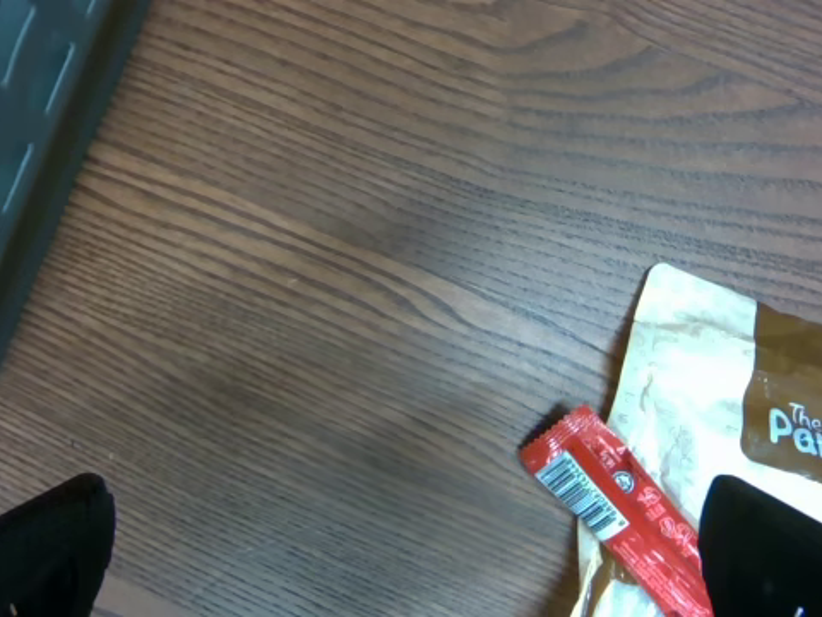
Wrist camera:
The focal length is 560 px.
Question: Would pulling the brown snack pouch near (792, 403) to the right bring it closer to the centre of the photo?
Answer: no

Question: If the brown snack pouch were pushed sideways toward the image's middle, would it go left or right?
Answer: left

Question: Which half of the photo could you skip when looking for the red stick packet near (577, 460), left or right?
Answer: left

